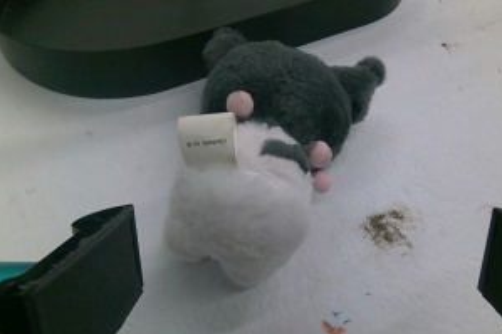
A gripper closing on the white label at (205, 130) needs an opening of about 1.7 cm.
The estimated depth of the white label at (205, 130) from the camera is 10.8 cm.
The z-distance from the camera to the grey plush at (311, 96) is 13.8 cm.
